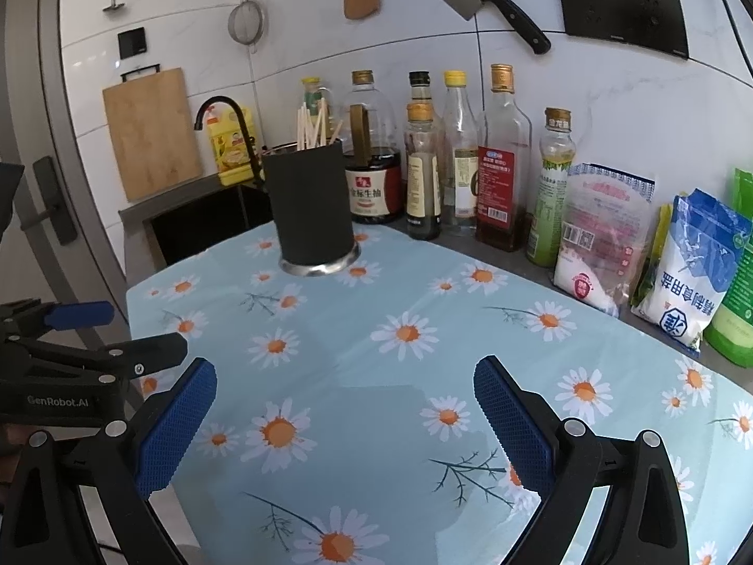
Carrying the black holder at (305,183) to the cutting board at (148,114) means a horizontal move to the left in the frame.
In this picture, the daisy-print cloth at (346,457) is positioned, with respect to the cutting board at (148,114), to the right.
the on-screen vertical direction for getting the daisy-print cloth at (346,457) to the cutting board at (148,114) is up
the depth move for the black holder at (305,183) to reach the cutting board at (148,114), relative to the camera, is farther
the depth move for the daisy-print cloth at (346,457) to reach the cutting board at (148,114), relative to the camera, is farther
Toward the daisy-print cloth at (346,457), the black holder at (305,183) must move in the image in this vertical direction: down.
